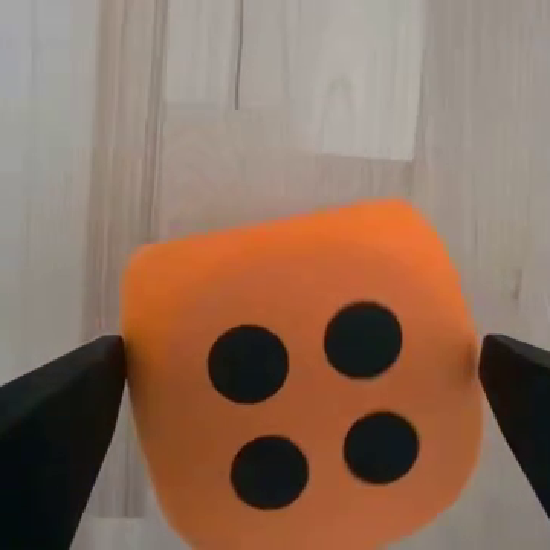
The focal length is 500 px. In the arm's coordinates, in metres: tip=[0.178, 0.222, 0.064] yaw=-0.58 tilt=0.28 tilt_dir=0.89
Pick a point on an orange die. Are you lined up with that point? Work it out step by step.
Orange die: pixel (297, 381)
Spot straight below the gripper: (312, 360)
Offset right in the picture ~ -0.003 m
Offset up in the picture ~ -0.004 m
Picture right, in the arm's axes = (cos(yaw), sin(yaw)) = (cos(-0.58), sin(-0.58)) = (0.836, -0.548)
Picture up, in the arm's axes = (-sin(yaw), cos(yaw)) = (0.548, 0.836)
Move = offset right * picture right + offset up * picture up = -0.003 * (0.836, -0.548) + (-0.004) * (0.548, 0.836) = (-0.005, -0.002) m
Target = tip + move = (0.178, 0.222) + (-0.005, -0.002) = (0.173, 0.220) m
Length of the move = sqrt((-0.005)**2 + (-0.002)**2) = 0.005 m
Lined up (within 0.02 m)? 0.005 < 0.02, so yes
